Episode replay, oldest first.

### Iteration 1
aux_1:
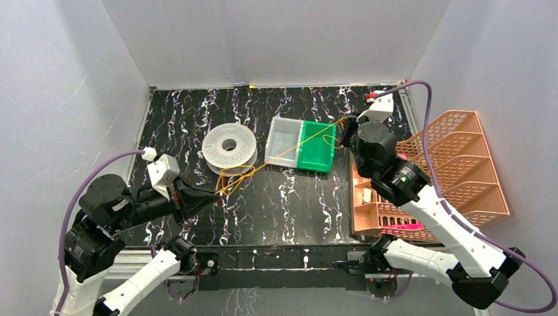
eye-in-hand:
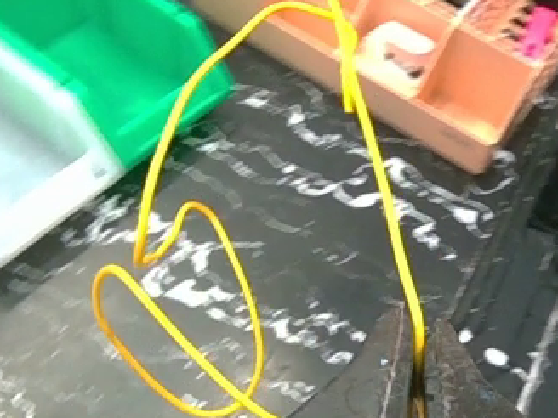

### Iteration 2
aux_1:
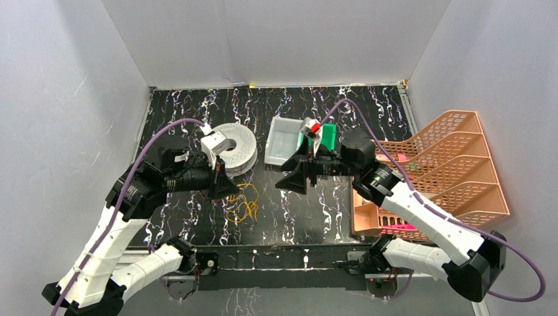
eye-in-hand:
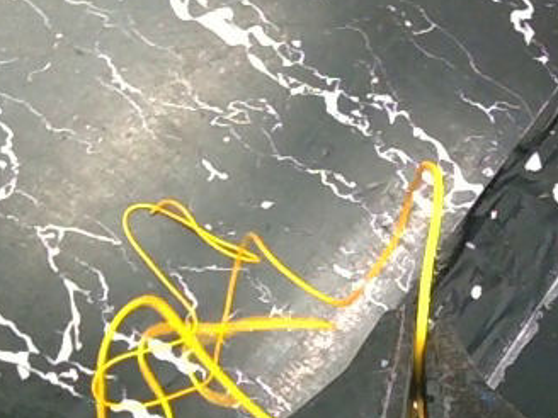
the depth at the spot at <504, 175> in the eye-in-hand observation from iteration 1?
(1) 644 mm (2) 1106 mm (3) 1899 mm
(1)

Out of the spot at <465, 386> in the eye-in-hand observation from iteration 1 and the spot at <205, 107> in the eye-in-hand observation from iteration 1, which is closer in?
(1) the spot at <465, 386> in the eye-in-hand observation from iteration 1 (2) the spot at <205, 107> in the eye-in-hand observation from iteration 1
(1)

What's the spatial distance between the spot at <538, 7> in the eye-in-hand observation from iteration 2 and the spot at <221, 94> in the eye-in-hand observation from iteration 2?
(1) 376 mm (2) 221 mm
(2)

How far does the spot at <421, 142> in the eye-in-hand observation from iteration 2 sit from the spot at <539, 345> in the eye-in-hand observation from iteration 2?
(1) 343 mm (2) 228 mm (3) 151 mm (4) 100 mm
(3)

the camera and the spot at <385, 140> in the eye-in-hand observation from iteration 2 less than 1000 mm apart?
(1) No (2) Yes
(2)

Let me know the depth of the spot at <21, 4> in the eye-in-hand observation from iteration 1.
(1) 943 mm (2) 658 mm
(2)

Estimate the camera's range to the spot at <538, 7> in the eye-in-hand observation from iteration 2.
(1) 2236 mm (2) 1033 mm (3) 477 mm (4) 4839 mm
(3)

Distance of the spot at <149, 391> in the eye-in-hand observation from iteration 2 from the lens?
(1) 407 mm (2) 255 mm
(1)

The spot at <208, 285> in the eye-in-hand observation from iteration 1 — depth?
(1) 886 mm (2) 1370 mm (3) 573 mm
(3)

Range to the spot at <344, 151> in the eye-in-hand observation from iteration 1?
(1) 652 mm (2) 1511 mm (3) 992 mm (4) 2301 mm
(1)

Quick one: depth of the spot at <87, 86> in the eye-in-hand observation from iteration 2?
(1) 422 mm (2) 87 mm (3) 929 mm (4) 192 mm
(1)

